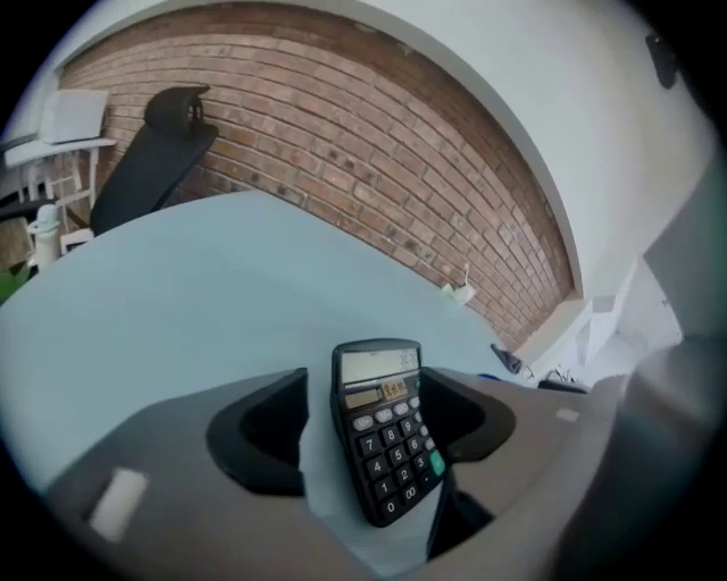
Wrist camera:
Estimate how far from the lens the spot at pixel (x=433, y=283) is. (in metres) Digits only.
0.763

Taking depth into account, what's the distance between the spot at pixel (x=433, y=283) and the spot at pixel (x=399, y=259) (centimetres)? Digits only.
21.5

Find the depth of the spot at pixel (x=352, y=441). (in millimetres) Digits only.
96

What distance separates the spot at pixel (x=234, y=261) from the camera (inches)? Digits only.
8.1

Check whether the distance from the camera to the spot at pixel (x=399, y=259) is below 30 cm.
No

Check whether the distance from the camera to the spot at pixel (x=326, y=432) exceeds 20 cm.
No

